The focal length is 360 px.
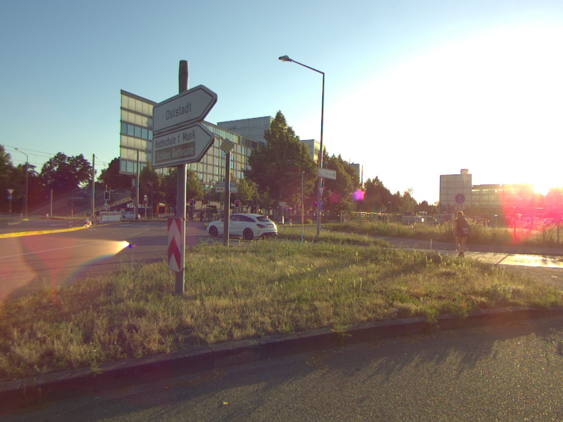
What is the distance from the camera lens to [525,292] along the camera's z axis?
6.53 metres

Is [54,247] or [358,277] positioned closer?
[358,277]

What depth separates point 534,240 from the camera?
19.9 metres

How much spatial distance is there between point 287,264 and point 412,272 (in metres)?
2.75

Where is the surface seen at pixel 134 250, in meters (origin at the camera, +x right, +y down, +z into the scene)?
(-4.81, 1.24, 11.54)

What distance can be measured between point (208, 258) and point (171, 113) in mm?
3997

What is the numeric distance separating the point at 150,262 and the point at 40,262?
284cm

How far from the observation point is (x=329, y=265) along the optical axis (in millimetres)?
8658

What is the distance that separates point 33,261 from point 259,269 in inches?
228

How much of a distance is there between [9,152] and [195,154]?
68.1m

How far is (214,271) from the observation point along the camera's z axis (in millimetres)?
7039

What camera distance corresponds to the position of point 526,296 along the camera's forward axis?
615 cm

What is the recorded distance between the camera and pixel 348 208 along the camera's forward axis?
43.7 metres

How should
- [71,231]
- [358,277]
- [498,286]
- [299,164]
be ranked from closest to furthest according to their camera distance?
[498,286], [358,277], [71,231], [299,164]

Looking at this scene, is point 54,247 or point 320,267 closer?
point 320,267

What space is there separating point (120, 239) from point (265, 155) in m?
33.6

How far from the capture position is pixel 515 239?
65.6 feet

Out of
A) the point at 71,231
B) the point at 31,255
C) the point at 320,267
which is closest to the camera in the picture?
the point at 320,267

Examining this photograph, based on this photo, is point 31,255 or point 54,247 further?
point 54,247

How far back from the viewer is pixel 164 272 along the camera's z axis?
6834 mm

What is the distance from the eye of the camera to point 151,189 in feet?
242

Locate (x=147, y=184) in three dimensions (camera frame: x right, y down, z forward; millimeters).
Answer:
(-28649, -5499, 75344)

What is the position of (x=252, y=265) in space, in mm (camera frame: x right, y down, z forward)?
(-641, 1136, 7747)
